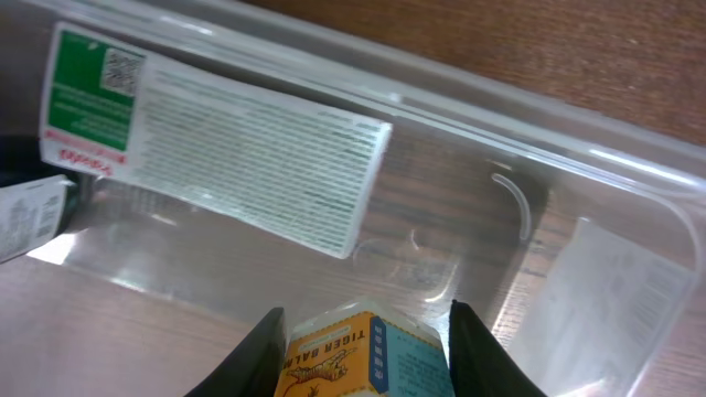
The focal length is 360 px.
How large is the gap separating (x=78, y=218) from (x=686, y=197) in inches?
10.69

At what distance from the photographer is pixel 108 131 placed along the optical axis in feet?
0.42

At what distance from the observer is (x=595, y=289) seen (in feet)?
0.47

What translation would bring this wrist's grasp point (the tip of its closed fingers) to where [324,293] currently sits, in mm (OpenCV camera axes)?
(-12, 11, 74)

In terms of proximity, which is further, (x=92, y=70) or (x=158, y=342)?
(x=158, y=342)

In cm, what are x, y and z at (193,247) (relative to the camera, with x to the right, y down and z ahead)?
(-7.4, 2.4, 17.0)

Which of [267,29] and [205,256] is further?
[205,256]

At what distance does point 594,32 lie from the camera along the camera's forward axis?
0.449 ft

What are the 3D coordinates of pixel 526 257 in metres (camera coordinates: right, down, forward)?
(0.078, 0.027, 0.157)

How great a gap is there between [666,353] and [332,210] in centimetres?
16.7

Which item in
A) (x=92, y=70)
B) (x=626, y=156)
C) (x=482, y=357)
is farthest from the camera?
(x=626, y=156)

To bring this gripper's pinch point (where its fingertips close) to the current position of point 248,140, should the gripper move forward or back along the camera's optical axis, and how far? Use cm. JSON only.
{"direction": "forward", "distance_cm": 2.8}

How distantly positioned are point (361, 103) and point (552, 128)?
0.257 ft

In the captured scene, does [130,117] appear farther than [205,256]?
No

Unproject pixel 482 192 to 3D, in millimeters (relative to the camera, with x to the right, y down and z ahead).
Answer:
(56, -2, 152)

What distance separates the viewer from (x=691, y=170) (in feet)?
0.47

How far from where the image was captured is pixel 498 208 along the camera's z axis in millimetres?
153

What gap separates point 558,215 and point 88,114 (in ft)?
0.62

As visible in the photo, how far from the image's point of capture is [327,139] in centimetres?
12.0

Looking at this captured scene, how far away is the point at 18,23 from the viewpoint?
0.15 metres

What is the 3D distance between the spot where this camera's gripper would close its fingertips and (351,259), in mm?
69

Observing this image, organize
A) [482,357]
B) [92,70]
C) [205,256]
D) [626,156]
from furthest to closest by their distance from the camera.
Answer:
[205,256] > [626,156] > [92,70] > [482,357]

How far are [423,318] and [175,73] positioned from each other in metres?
0.14

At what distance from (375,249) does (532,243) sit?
68mm

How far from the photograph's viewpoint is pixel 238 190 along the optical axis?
0.413 ft

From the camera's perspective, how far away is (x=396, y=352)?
7.5 cm

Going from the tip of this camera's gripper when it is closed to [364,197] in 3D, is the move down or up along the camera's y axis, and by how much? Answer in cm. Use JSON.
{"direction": "up", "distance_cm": 3.5}
